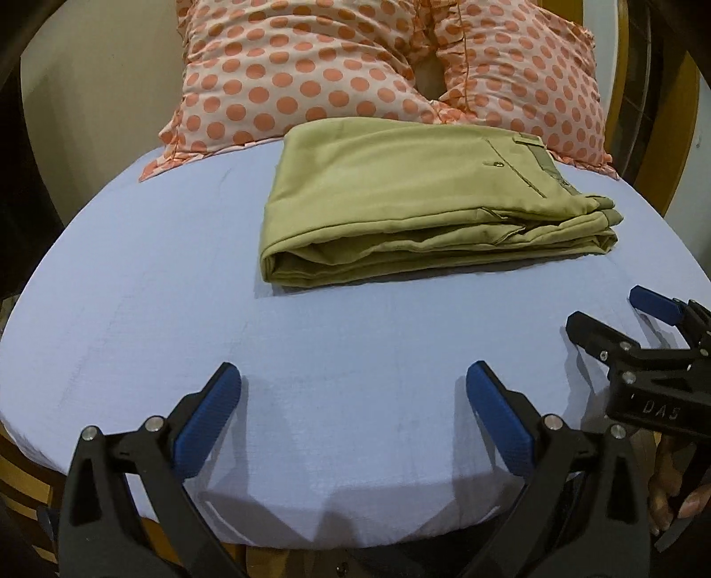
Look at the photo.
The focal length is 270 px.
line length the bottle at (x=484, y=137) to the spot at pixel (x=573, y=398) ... Can't see any bottle.
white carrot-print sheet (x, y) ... White carrot-print sheet not found.
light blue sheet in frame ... Yes.
